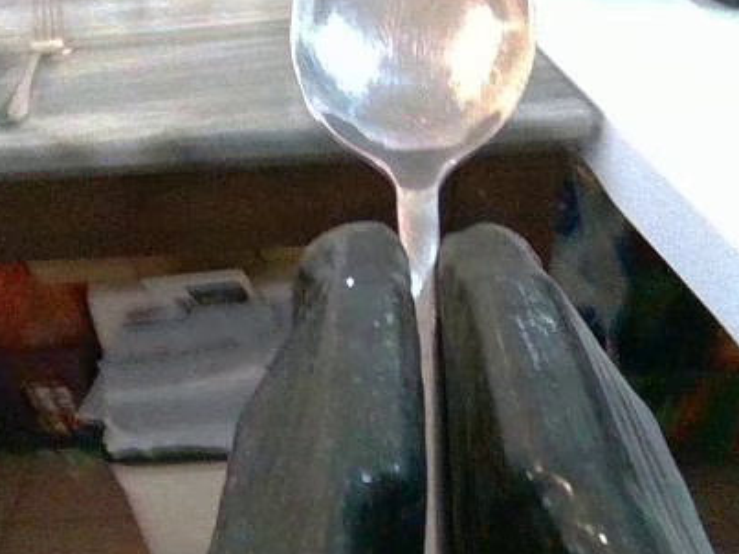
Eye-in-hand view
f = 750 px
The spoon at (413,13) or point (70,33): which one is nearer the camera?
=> The spoon at (413,13)
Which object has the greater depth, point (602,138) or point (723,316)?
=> Point (602,138)
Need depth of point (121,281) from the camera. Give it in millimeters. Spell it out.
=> Nine hundred sixty-four millimetres
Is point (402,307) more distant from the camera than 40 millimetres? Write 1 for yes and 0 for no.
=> 1
